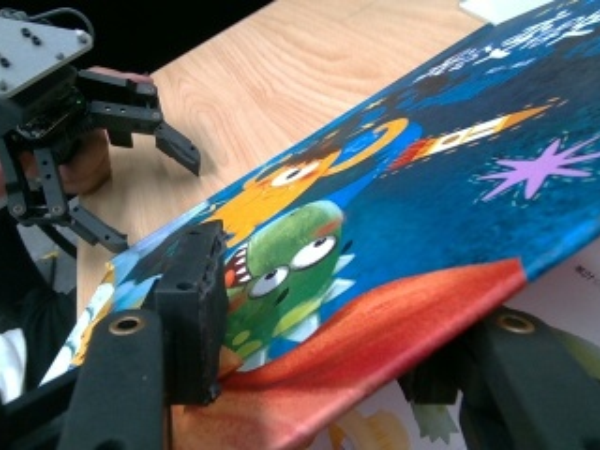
Of the two, pixel x=175, y=317 and pixel x=297, y=19, which one is farther back?
(A) pixel x=175, y=317
(B) pixel x=297, y=19
(B)

How far is pixel x=68, y=113 from where the picture was taken?
(A) 25.5 centimeters
(B) 14.5 centimeters
(A)

Find the depth of pixel x=454, y=27.
(A) 15.3 centimeters
(B) 21.9 centimeters
(C) 31.3 centimeters
(D) 44.8 centimeters
(C)

pixel x=23, y=96 or pixel x=255, y=134 nearer to camera
(A) pixel x=23, y=96
(B) pixel x=255, y=134
(A)

Camera distance of pixel x=285, y=30?
(A) 42.7 centimeters
(B) 23.2 centimeters
(C) 12.6 centimeters
(A)

